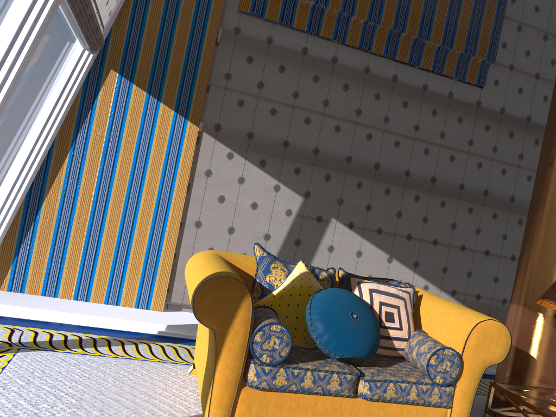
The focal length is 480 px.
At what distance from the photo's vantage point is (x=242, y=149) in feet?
14.7

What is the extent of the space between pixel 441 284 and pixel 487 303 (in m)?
0.63

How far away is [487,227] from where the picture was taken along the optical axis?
5.23 metres

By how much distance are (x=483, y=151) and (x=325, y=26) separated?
2.15 meters

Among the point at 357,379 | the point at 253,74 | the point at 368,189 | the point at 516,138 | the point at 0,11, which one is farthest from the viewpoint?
the point at 0,11

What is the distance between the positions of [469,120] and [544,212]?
1912 mm

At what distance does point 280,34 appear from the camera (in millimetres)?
4503

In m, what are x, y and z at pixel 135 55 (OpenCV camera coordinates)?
(-1.32, -1.36, 4.14)

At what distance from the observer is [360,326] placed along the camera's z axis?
2.64 metres

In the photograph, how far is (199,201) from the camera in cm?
439

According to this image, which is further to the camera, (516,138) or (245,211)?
(516,138)

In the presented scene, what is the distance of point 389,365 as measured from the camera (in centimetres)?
284

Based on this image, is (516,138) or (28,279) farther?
(516,138)

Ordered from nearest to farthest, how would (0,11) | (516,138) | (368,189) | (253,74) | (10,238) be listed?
(10,238)
(253,74)
(368,189)
(516,138)
(0,11)

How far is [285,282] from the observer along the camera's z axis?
2893 millimetres

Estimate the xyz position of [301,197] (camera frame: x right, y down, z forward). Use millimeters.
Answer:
(123, -152, 4648)

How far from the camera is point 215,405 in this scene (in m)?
2.37

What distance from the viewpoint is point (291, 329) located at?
2.81 m

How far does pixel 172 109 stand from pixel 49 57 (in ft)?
74.6

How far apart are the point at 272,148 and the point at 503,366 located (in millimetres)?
2647

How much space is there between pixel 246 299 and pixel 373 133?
2.92 m

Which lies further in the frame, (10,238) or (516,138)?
(516,138)

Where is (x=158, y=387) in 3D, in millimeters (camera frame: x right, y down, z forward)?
(-773, 1041, 2877)
